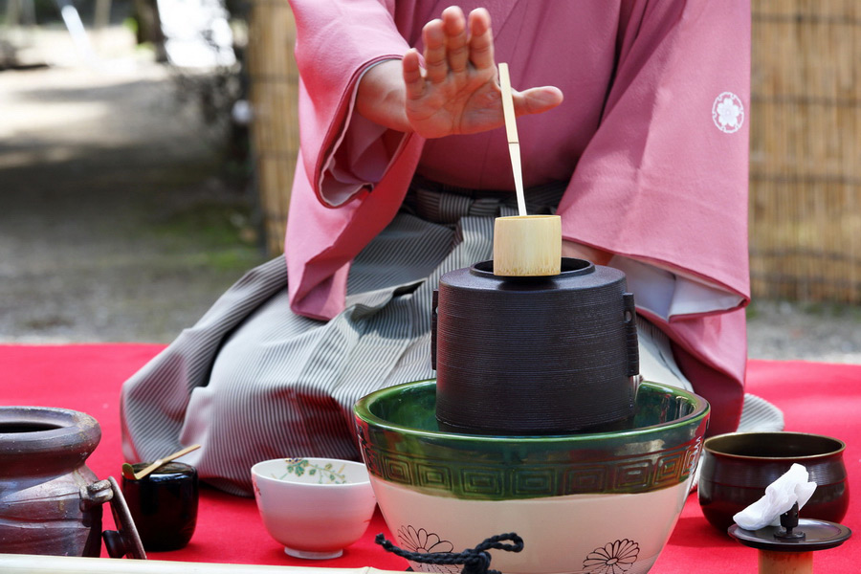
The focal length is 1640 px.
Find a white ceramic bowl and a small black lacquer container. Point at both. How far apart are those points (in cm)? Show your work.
White ceramic bowl: pixel (314, 503), depth ≈ 169.1 cm
Small black lacquer container: pixel (164, 505), depth ≈ 173.5 cm
Offset in the image plane ≈ 16.2 cm
Depth offset = 173.5 - 169.1 = 4.4 cm
Straight-line distance = √(offset in the image plane² + depth offset²) = √(16.2² + 4.4²) = 16.8 cm
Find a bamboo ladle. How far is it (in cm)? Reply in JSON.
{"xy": [522, 229], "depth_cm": 139.5}
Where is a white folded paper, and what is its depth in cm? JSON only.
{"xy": [778, 499], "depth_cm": 143.6}
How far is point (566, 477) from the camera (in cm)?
136.3
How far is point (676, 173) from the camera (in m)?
1.937
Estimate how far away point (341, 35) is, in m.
1.864
